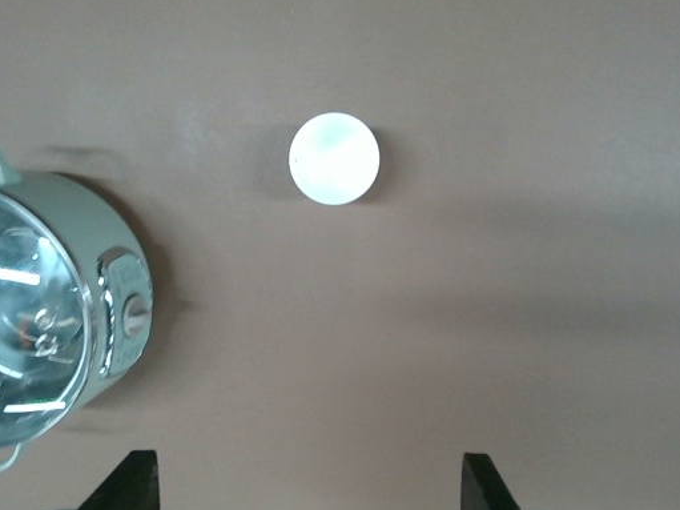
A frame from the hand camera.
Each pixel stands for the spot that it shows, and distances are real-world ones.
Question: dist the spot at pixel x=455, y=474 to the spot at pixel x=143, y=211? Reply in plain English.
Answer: Around 0.455 m, point to point.

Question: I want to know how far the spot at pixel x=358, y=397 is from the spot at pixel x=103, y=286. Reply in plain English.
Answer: About 0.289 m apart.

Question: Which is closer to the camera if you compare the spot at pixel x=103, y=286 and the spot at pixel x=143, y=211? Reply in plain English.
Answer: the spot at pixel x=103, y=286

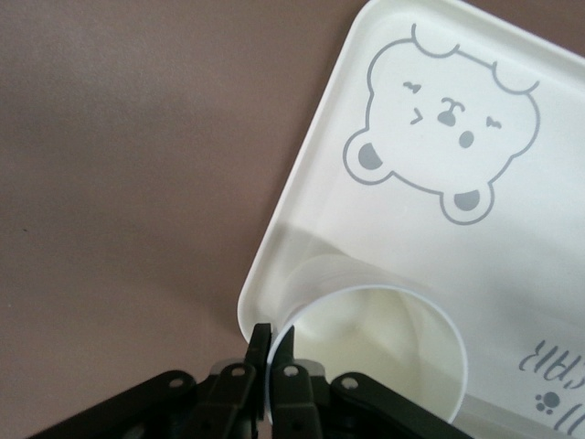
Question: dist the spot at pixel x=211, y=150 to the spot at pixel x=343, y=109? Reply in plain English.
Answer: Around 0.079 m, point to point.

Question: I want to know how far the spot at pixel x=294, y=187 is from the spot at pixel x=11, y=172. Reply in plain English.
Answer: About 0.167 m apart.

